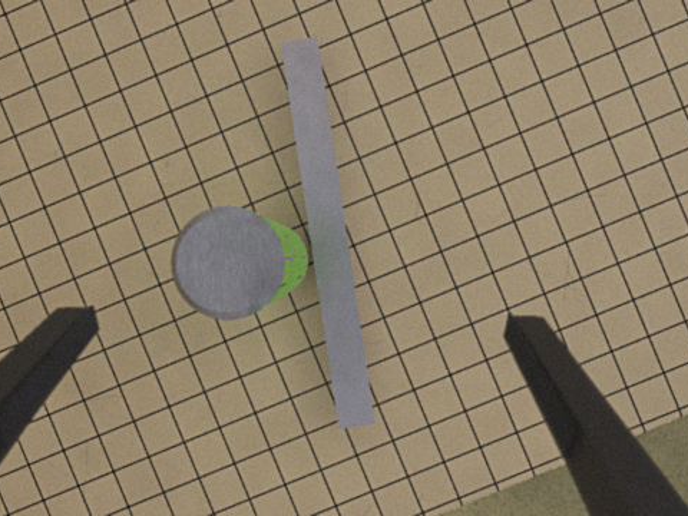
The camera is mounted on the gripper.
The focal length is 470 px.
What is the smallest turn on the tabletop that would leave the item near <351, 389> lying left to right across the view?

approximately 81°

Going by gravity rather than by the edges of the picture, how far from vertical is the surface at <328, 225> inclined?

approximately 90°

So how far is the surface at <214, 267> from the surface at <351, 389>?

approximately 16 cm

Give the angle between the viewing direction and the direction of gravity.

approximately 1°

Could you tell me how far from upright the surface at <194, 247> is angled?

approximately 90°

